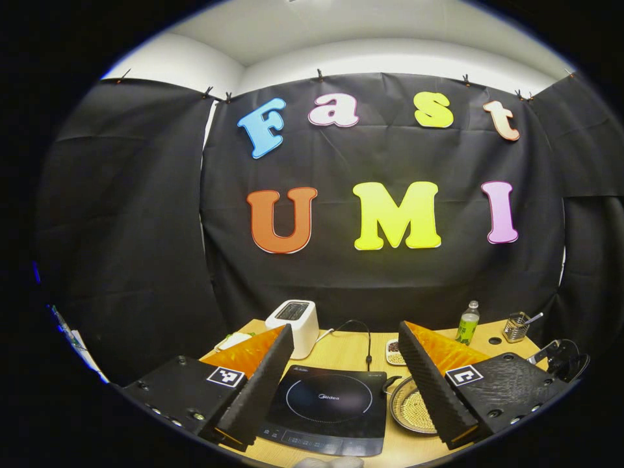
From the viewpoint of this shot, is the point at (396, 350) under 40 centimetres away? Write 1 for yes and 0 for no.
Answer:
0
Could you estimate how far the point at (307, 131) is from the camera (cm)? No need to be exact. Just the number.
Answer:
77
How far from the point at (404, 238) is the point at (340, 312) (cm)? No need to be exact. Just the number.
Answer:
42
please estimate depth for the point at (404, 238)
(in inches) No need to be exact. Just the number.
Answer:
28
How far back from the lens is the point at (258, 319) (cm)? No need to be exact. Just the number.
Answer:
90
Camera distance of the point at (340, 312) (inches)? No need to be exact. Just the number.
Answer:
31
